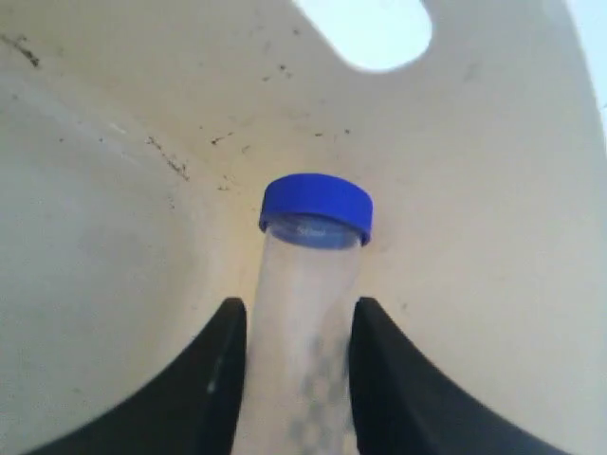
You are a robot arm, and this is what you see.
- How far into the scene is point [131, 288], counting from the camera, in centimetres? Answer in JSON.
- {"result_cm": 16.4}
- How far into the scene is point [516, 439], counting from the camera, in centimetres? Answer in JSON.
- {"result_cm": 6.3}
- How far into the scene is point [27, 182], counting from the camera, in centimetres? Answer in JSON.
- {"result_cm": 14.6}
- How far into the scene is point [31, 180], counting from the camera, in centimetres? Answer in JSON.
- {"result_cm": 14.7}
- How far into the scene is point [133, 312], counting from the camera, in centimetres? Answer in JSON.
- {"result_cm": 16.3}
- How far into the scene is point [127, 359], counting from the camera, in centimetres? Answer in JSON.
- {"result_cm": 16.0}
